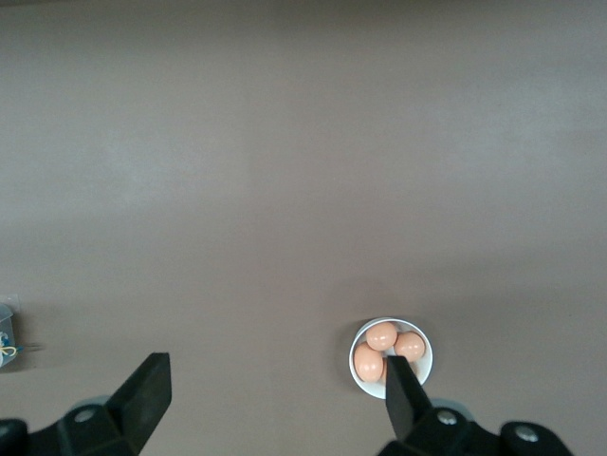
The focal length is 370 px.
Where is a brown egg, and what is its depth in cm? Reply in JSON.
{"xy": [367, 360], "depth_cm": 52.1}
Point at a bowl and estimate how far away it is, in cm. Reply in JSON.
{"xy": [422, 366], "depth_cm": 52.8}
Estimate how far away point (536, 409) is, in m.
0.57
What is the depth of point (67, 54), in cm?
52.8
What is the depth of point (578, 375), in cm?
56.4
